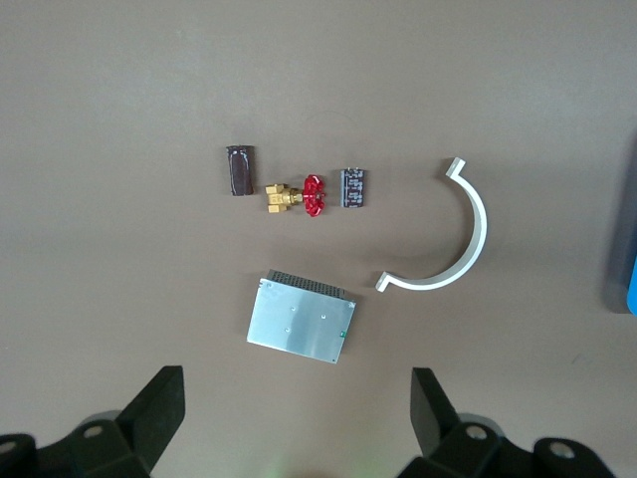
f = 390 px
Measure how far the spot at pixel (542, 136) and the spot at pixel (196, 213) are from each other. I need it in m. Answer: About 0.459 meters
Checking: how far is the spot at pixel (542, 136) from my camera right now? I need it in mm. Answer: About 480 millimeters
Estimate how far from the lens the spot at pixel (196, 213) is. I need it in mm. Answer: About 523 millimeters
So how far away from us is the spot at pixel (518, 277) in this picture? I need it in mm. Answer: About 532 millimeters
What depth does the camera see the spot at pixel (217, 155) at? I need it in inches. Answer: About 19.7 inches
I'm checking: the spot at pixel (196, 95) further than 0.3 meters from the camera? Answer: Yes
